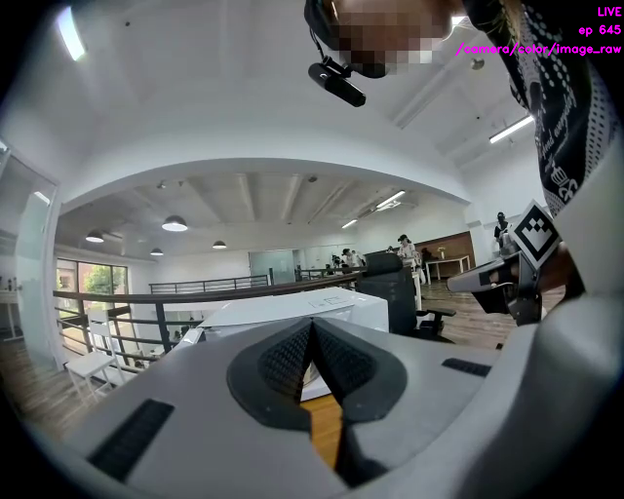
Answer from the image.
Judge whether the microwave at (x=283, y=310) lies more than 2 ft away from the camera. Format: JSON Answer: {"estimate": false}
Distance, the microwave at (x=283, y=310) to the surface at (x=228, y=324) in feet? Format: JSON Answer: {"estimate_ft": 0.4}
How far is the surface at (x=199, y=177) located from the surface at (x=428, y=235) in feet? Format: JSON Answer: {"estimate_ft": 20.3}
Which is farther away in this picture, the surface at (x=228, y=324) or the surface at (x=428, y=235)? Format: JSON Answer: {"estimate": "surface at (x=428, y=235)"}
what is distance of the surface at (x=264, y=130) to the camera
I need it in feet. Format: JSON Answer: {"estimate_ft": 4.0}
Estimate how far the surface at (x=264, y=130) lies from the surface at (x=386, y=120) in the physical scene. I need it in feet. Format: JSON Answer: {"estimate_ft": 6.5}
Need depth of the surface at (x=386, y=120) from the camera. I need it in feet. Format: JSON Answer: {"estimate_ft": 5.8}
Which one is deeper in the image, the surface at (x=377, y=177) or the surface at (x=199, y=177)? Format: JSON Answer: {"estimate": "surface at (x=199, y=177)"}
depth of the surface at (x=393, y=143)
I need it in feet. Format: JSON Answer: {"estimate_ft": 5.7}
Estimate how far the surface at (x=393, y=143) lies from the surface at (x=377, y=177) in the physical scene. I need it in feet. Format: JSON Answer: {"estimate_ft": 2.4}
